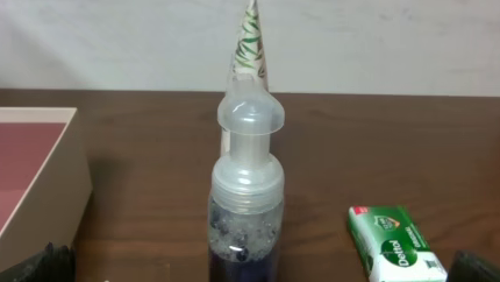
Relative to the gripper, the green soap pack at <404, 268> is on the right.
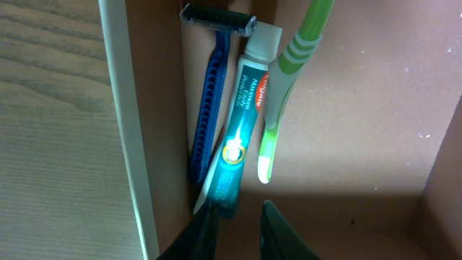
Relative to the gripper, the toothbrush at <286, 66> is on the right.
